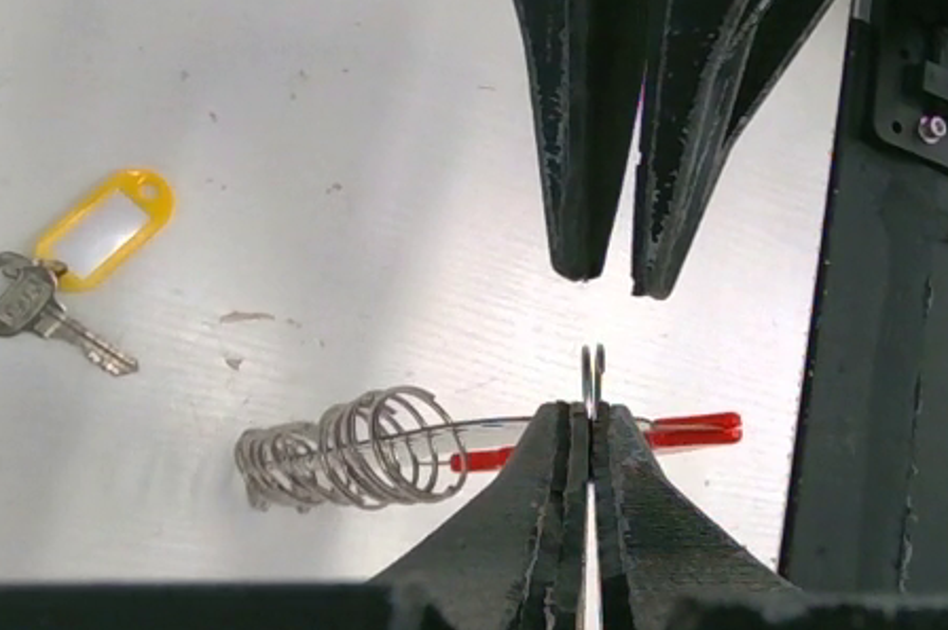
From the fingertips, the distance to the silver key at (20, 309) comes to 22.7 centimeters.
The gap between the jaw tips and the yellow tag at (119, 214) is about 22.5 centimeters.
